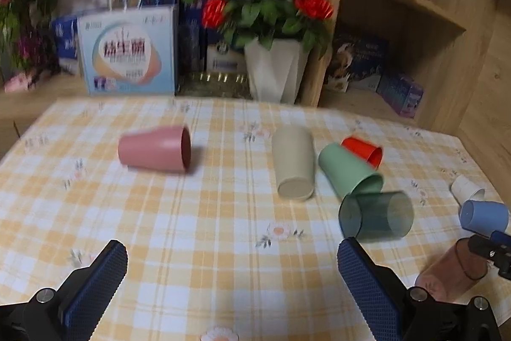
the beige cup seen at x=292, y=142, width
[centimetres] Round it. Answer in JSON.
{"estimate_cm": 6}
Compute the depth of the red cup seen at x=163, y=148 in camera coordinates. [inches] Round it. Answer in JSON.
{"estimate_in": 14}
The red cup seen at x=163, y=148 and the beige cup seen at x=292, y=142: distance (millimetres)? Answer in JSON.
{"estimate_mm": 191}
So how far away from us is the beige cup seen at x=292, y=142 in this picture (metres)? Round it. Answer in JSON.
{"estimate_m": 0.39}
